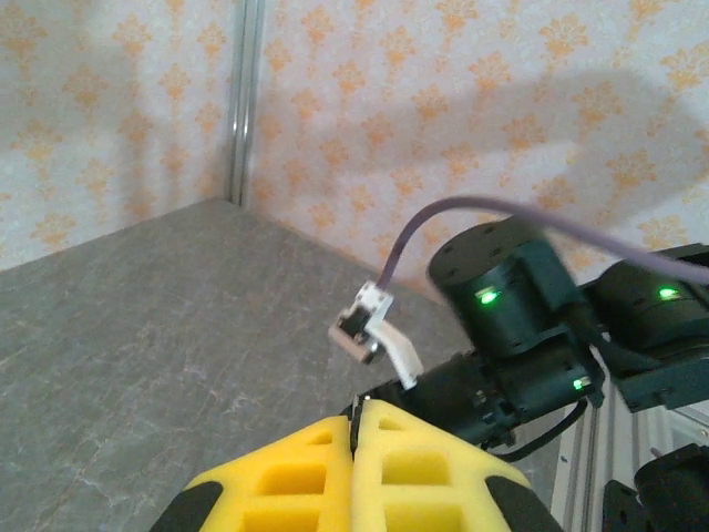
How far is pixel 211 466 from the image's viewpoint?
1.328ft

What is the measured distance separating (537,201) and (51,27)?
655mm

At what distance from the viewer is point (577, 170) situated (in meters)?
0.582

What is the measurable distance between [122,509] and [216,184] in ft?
2.034

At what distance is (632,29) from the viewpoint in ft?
1.640

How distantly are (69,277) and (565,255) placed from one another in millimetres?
693

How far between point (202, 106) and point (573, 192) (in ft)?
1.980

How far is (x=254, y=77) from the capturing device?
769mm

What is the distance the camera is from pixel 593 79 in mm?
536

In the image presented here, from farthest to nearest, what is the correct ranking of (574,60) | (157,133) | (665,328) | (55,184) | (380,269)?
(380,269) > (157,133) > (55,184) > (574,60) > (665,328)

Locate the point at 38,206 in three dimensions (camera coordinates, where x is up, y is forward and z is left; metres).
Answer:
(0.080, 0.572, 0.412)

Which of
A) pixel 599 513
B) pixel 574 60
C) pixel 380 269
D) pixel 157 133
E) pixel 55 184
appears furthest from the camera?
pixel 380 269

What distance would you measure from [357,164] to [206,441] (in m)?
0.496

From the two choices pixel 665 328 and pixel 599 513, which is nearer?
pixel 665 328

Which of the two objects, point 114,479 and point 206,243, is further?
point 206,243

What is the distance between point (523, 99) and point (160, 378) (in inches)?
22.54

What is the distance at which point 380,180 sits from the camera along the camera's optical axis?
0.735m

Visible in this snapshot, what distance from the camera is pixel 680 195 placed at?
537mm

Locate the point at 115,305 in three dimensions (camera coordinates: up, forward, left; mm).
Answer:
(-49, 555, 299)

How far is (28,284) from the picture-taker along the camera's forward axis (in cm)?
55.3

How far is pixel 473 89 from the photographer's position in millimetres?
609

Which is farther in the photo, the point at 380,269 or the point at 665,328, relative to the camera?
the point at 380,269

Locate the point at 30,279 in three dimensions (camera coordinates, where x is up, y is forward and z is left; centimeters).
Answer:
(-1.7, 56.1, 41.5)
